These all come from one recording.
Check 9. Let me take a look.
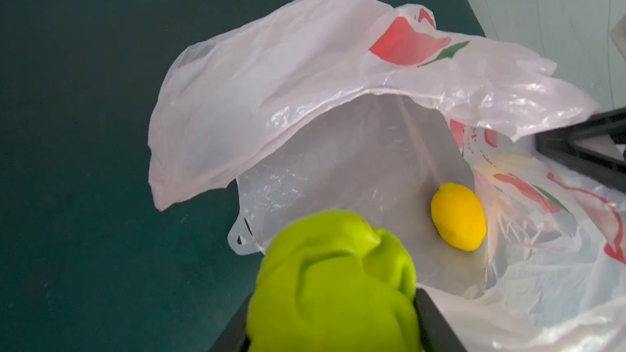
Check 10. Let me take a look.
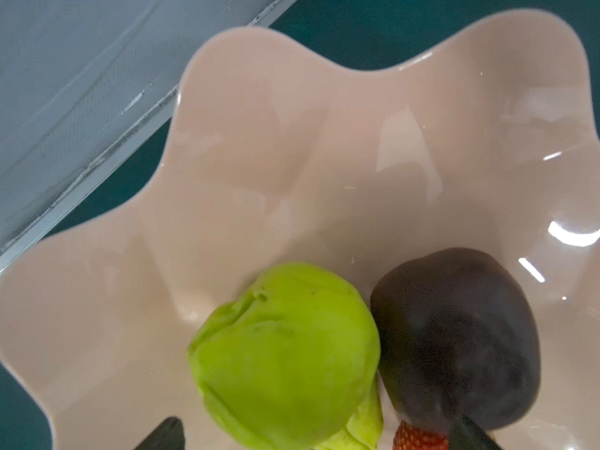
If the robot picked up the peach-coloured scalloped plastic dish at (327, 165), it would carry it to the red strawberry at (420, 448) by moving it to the right in the frame.
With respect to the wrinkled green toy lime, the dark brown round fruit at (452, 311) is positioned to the right in the frame.
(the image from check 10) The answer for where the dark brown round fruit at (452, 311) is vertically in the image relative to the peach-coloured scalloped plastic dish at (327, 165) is down.
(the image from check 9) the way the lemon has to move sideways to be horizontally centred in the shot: left.
